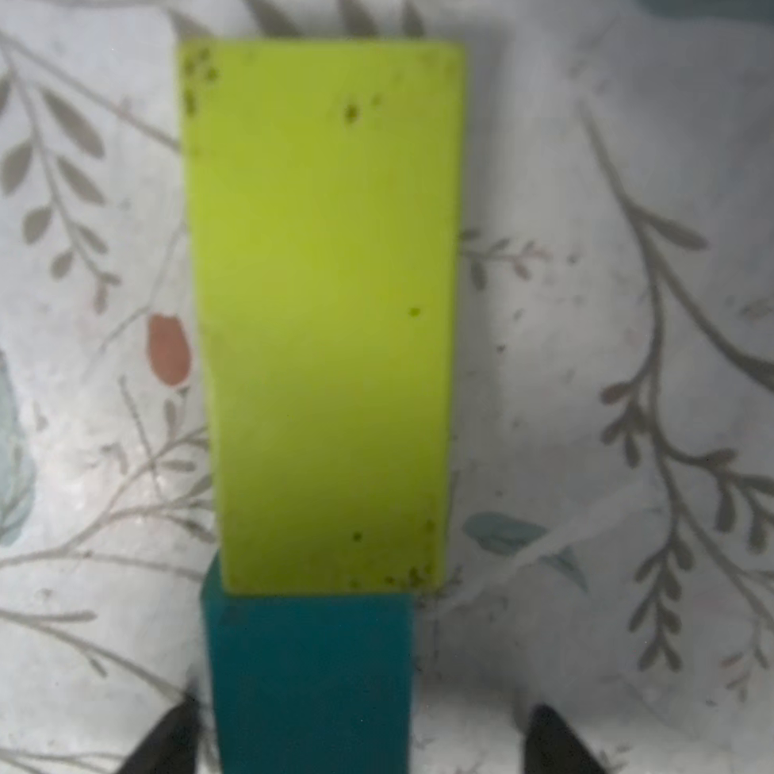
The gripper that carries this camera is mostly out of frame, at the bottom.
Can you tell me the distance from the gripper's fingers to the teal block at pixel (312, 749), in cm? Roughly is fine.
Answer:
2 cm
